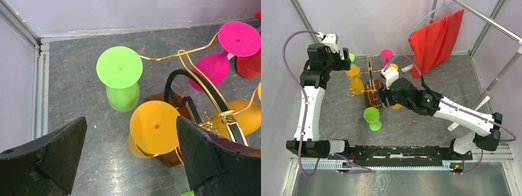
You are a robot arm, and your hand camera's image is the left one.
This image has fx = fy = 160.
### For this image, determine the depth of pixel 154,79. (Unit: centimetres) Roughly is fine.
It's 54 centimetres away.

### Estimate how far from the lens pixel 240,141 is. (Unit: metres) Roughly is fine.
Roughly 0.20 metres.

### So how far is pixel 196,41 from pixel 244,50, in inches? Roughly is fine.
I'd say 13 inches.

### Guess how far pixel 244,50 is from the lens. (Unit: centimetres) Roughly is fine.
Somewhere near 28 centimetres.

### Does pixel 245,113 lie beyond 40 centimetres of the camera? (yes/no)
No.

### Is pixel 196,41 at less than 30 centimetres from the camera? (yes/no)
No.

